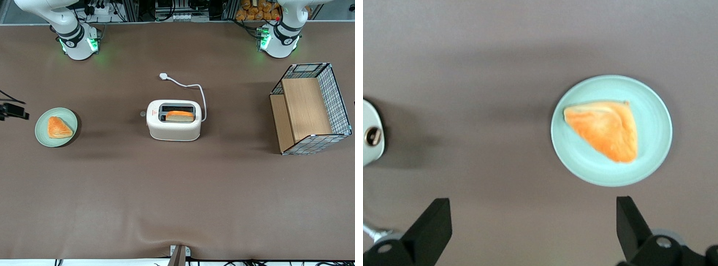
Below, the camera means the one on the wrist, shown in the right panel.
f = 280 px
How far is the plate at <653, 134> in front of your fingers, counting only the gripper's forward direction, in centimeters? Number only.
32
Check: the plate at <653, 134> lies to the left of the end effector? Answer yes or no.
No
